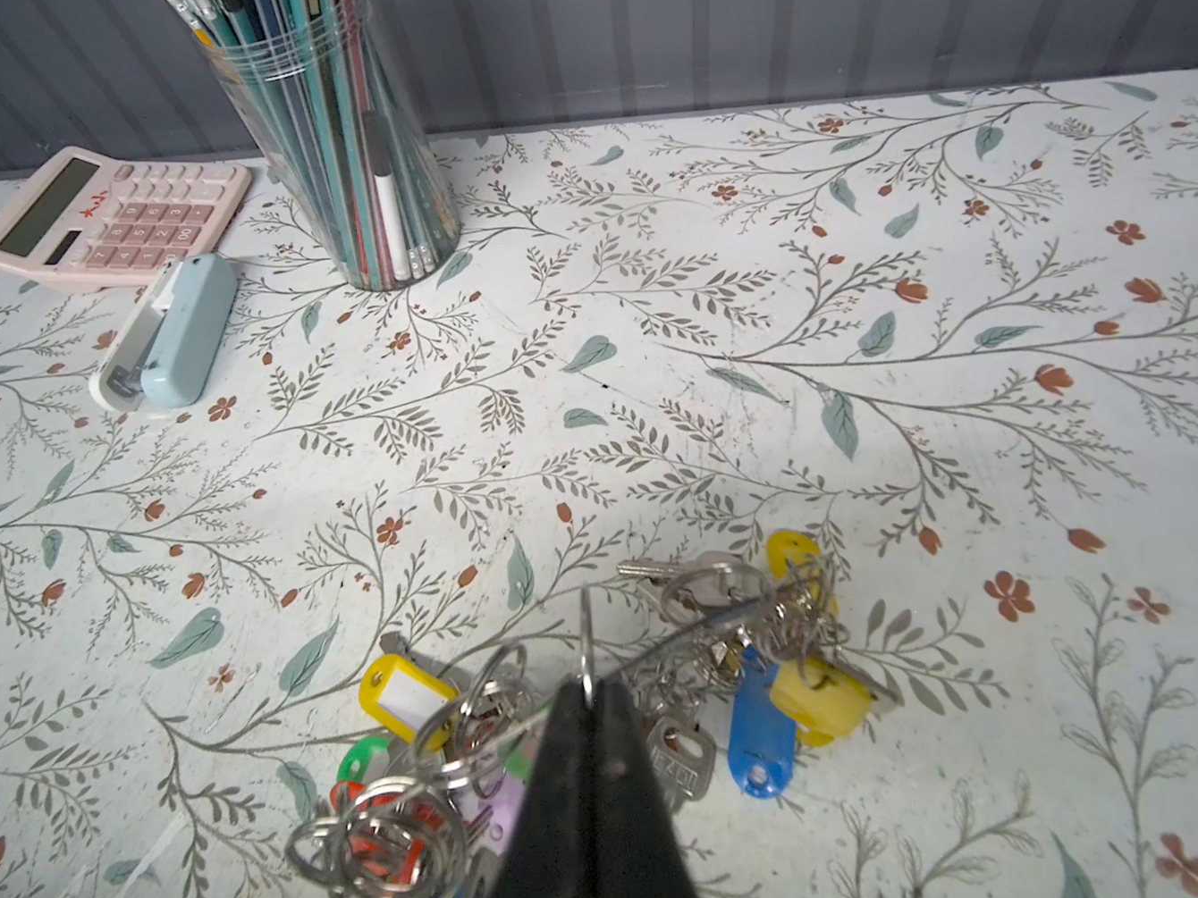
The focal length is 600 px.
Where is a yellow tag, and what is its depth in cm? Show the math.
Pixel: (402, 695)
Edge pixels: (369, 668), (431, 716)
Apparent size = √((431 - 369)² + (716 - 668)²) = 78 px
Actual size ≈ 3.3 cm
Distance from the camera = focal length · actual size / apparent size = 600 · 3.3 / 78 = 25.4 cm
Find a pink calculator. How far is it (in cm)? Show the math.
Pixel: (98, 219)
Edge pixels: (3, 210), (219, 235)
Apparent size = √((219 - 3)² + (235 - 210)²) = 217 px
Actual size ≈ 15.6 cm
Distance from the camera = focal length · actual size / apparent size = 600 · 15.6 / 217 = 43.1 cm
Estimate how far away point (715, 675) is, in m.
0.225
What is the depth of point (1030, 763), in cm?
20.2
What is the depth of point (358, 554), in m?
0.284
